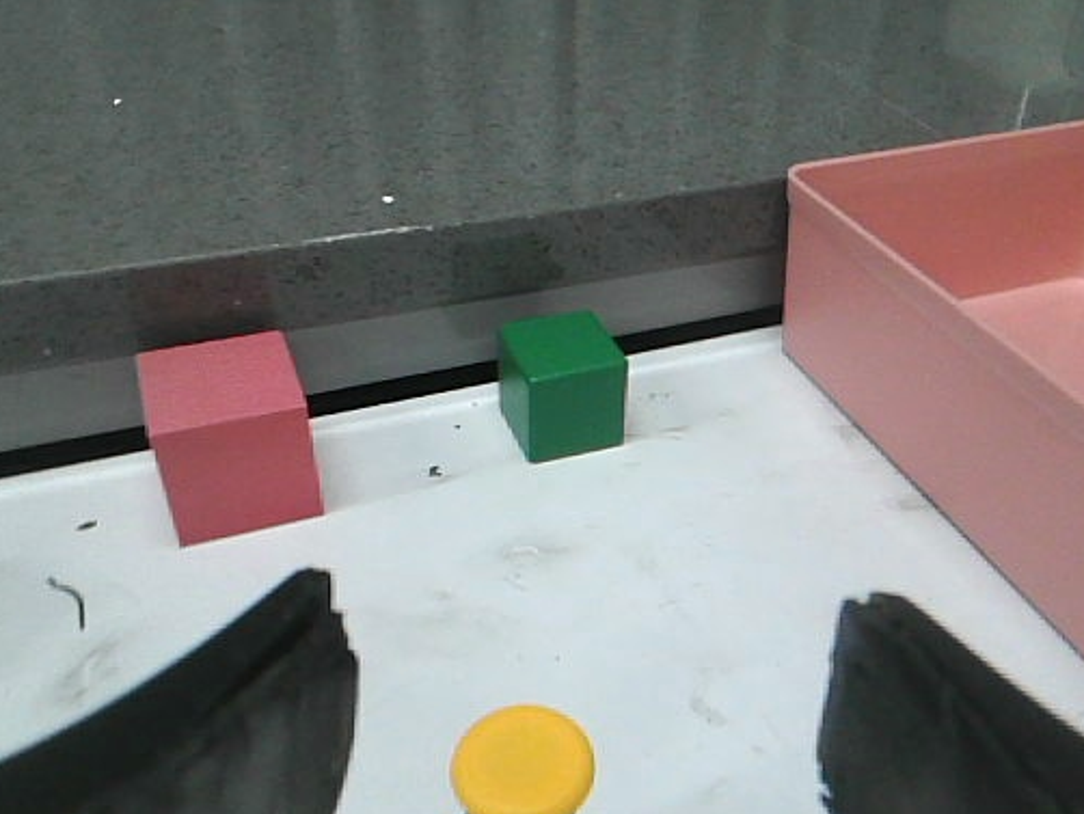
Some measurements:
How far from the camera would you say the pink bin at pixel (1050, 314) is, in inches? 24.4 inches or so.
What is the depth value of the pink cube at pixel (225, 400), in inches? 16.7 inches from the camera.
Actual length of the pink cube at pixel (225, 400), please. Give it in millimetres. About 81 millimetres, I think.
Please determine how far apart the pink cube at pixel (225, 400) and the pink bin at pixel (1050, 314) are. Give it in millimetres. roughly 456 millimetres
